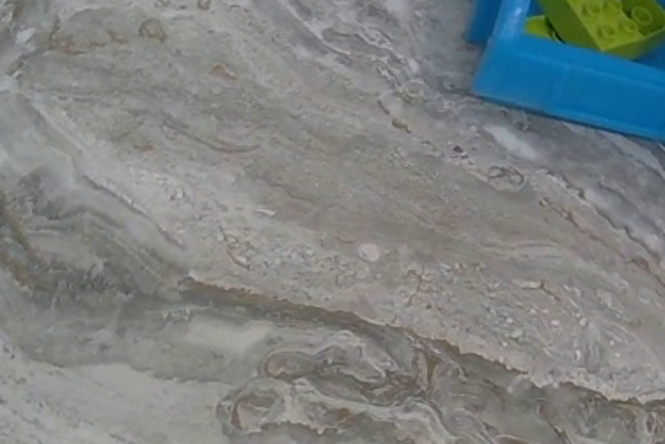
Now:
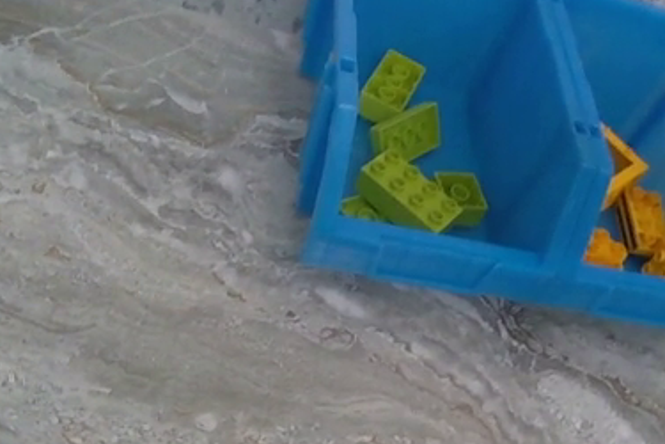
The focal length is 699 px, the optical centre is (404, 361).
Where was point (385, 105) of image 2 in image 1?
out of view
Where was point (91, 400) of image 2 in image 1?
[255, 221]
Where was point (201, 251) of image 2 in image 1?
[366, 78]
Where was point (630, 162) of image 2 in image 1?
out of view
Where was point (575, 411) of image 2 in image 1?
out of view
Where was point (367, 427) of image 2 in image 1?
[535, 272]
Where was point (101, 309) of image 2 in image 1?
[266, 131]
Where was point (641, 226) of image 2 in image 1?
out of view
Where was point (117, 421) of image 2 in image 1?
[281, 244]
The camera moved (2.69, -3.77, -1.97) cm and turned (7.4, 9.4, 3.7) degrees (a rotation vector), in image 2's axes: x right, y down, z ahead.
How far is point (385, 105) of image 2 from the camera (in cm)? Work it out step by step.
Match in image 1: out of view, so can't triangulate
Estimated depth ~ 49.7 cm
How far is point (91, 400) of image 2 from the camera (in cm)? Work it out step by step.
Match in image 1: (255, 221)
Lens distortion: small
Corrected for the turn = (255, 221) rotated by (-7.4, -9.4, -3.7) degrees = (127, 322)
Disparity in y = 322 - 400 = -78 px
Pixels from centre = 322 - 361 = -39 px
Depth = (focal length * move down - pixels from centre * move ahead) / disparity = (699 * (-3.77) - (-39) * (-1.97)) / (-78) = (-2635.23 - 76.83) / (-78) = -2712.06 / (-78) = 34.8 cm
